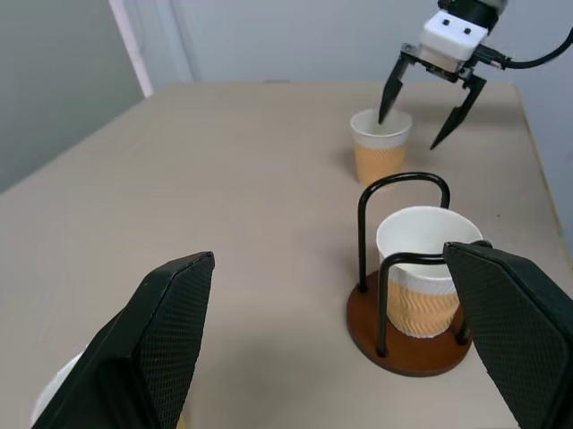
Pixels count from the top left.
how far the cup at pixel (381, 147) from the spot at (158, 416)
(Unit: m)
0.374 m
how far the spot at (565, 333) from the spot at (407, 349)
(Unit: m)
0.230 m
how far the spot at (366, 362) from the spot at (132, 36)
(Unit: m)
0.985 m
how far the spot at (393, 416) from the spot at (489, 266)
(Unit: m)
0.206 m
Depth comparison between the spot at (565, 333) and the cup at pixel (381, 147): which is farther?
the cup at pixel (381, 147)
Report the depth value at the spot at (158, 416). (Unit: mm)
66 mm
